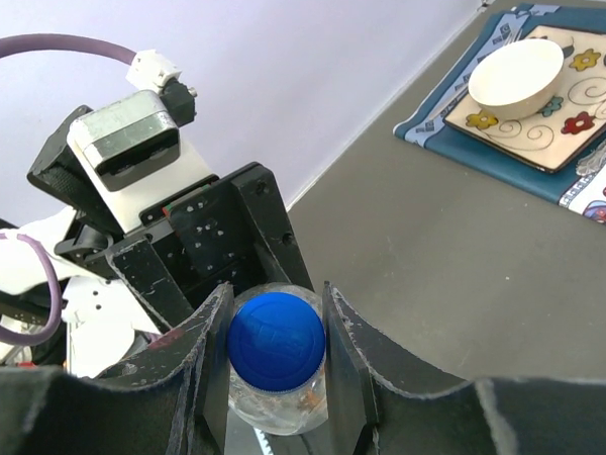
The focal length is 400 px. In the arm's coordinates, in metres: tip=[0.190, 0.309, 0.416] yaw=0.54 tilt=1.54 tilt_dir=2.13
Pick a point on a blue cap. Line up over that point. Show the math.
Blue cap: pixel (277, 336)
Going straight down, the gripper lands at: (504, 451)
Gap right in the image ≈ 0.011 m (measured parallel to the ground, though from here the point appears left of the landing spot)
Gap up in the image ≈ -0.026 m (measured parallel to the ground, though from here the point appears above the landing spot)
Image right, in the arm's axes = (cos(yaw), sin(yaw)) = (cos(0.54), sin(0.54)) = (0.858, 0.514)
Image up, in the arm's axes = (-sin(yaw), cos(yaw)) = (-0.514, 0.858)
Move = gap right * image right + gap up * image up = 0.011 * (0.858, 0.514) + (-0.026) * (-0.514, 0.858) = (0.023, -0.017) m
Goal = tip + move = (0.190, 0.309) + (0.023, -0.017) = (0.213, 0.292) m
Length of the move = sqrt(0.023^2 + (-0.017)^2) = 0.029 m
Already lined up (within 0.02 m)? 0.029 >= 0.02, so no
